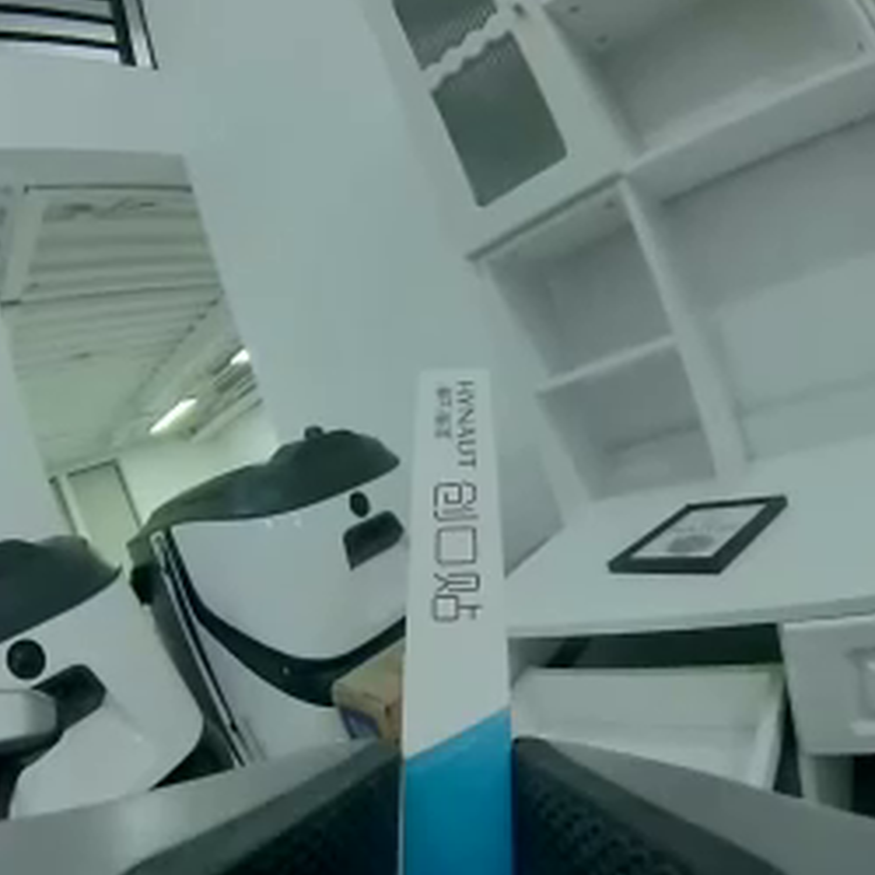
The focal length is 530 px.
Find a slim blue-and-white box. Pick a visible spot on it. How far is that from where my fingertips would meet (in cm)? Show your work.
Where the fingertips would meet: at (427, 730), depth ≈ 10.7 cm
Slim blue-and-white box: at (449, 638), depth ≈ 11.6 cm
Forward = object depth − fingertip depth = 11.6 − 10.7 = 0.9 cm
Right of the fingertips ≈ 0.5 cm
Down from the fingertips ≈ -1.8 cm
Straight-line distance = √(forward² + right² + down²) = √(0.9² + 0.5² + (-1.8)²) = 2.1 cm
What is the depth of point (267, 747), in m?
0.960
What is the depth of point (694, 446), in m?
0.945
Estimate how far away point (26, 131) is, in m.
1.263
